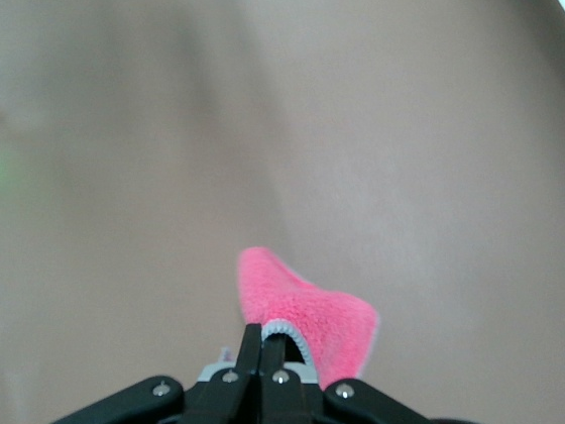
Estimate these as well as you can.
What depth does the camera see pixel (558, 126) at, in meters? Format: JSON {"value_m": 0.53}
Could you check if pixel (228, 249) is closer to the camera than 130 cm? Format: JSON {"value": true}
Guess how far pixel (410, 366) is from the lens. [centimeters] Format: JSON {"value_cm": 48}
